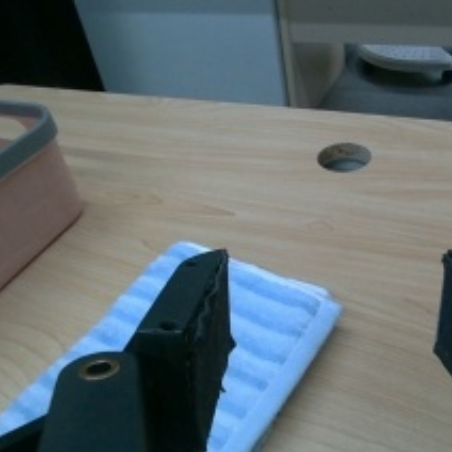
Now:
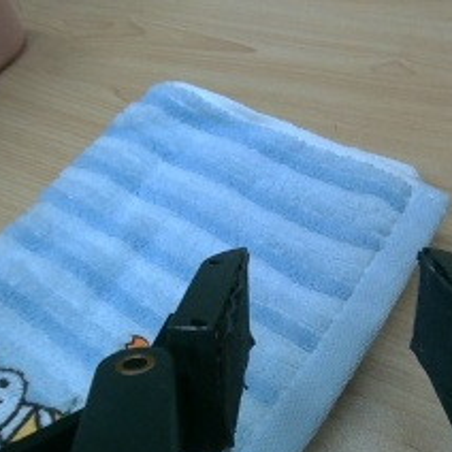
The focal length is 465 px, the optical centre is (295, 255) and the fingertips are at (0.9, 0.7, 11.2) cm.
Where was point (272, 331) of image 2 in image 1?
[243, 381]
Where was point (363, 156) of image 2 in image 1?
[295, 285]
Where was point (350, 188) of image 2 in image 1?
[287, 303]
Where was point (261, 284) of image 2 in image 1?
[237, 356]
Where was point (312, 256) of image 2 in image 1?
[265, 342]
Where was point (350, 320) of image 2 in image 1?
[286, 373]
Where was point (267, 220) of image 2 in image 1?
[241, 323]
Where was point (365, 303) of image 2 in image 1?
[293, 364]
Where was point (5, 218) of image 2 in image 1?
[81, 327]
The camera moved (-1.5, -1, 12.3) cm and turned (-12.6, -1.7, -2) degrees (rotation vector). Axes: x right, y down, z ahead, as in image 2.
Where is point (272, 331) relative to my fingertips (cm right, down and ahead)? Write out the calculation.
Same point in image 1: (243, 381)
Lens distortion: small
Without the rotation = (243, 381) rotated by (12.6, 1.7, 2) degrees = (256, 274)
Parallax in y = 274 - 331 = -57 px
Pixels from centre = 274 - 255 = 19 px
Depth = (focal length × move down - pixels from centre × move ahead) / parallax = (465 × (-1) - 19 × 12.3) / (-57) = (-465 - 233.7) / (-57) = -698.7 / (-57) = 12.3 cm
Right of the camera = (x - centre x) × depth / focal length = (272 - 295) × 12.3 / 465 = -0.6 cm
Down from the camera = (y - centre y) × depth / focal length = (331 - 255) × 12.3 / 465 = 2.0 cm
From the fingertips = (right, down, depth) - fingertips = (-0.6, 2.0, 12.3) - (0.9, 0.7, 11.2) = (-1.5, 1.3, 1.1) cm
If I closed now, would that point be between the fingertips? maybe
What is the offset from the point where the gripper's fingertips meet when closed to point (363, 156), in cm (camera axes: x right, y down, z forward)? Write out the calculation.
Same point in image 1: (295, 285)
Lens distortion: small
Without the rotation = (295, 285) rotated by (12.6, 1.7, 2) degrees = (310, 182)
Parallax in x = 310 - 363 = -53 px
Pixels from centre = 310 - 295 = 15 px
Depth = (focal length × move right - pixels from centre × move ahead) / parallax = (465 × (-1.5) - 15 × 12.3) / (-53) = (-697.5 - 184.5) / (-53) = -882 / (-53) = 16.6 cm
Right of the camera = (x - centre x) × depth / focal length = (363 - 295) × 16.6 / 465 = 2.4 cm
Down from the camera = (y - centre y) × depth / focal length = (156 - 255) × 16.6 / 465 = -3.5 cm
From the fingertips = (right, down, depth) - fingertips = (2.4, -3.5, 16.6) - (0.9, 0.7, 11.2) = (1.5, -4.2, 5.4) cm
If I closed now, would that point be between the fingertips? no
